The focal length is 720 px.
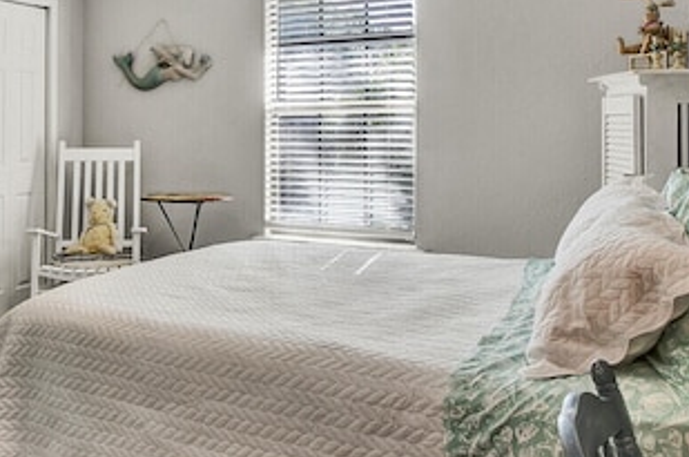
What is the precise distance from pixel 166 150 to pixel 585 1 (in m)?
2.66

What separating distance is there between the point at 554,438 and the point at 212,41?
351 centimetres

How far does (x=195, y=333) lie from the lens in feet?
6.74

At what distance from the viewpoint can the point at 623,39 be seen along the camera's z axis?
3.66 metres

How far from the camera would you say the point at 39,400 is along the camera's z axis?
219cm

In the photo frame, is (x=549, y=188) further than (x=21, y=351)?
Yes

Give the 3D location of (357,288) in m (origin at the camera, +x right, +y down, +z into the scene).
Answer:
(0.03, 0.21, 2.68)

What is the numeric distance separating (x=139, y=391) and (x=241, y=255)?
1.19 meters

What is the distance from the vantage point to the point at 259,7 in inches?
171

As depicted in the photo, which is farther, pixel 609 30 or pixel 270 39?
pixel 270 39

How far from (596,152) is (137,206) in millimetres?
2622

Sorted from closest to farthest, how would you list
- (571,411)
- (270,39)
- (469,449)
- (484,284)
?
(571,411) → (469,449) → (484,284) → (270,39)

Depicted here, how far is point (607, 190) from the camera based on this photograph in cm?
267

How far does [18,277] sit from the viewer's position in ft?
14.9

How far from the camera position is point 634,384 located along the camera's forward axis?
1744mm

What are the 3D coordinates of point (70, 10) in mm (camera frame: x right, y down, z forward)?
(-1926, -1532, 4717)

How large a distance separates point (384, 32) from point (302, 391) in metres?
2.71

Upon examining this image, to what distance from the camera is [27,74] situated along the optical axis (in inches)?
174

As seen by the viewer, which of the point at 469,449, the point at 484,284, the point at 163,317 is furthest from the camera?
the point at 484,284

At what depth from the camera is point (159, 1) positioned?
459 centimetres

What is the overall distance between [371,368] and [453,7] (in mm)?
2606

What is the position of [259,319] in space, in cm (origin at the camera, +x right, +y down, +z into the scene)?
(-26, 26, 217)

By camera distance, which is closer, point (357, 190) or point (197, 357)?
point (197, 357)
